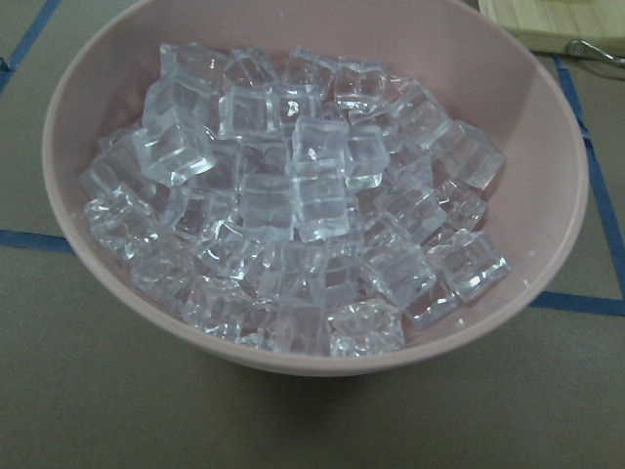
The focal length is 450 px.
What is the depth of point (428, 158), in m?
0.222
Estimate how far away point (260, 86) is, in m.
0.226
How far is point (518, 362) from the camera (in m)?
0.229
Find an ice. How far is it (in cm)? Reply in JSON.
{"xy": [365, 327], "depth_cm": 17.1}
